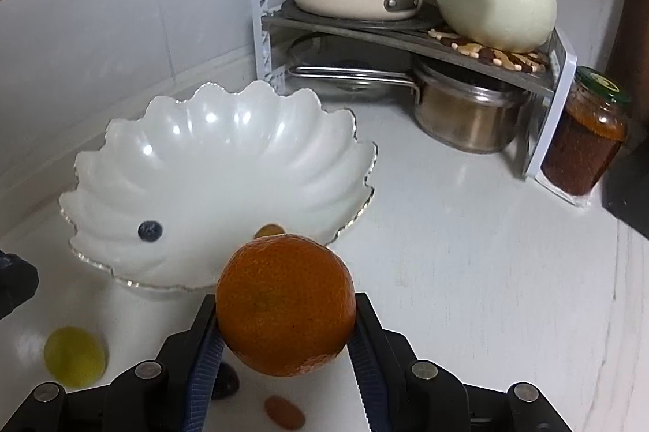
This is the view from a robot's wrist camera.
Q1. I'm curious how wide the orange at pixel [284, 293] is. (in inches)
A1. 1.6

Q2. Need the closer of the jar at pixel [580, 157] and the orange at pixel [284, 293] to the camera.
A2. orange

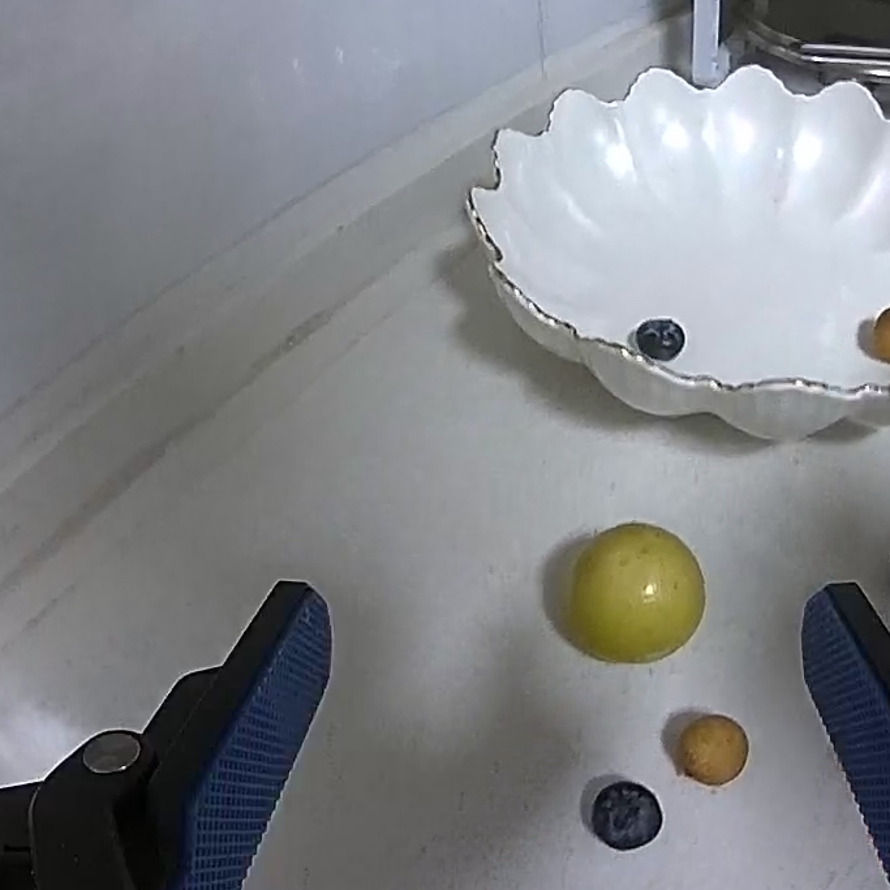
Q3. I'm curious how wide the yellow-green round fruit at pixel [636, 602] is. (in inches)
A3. 1.7

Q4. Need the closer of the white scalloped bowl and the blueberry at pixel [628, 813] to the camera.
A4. blueberry

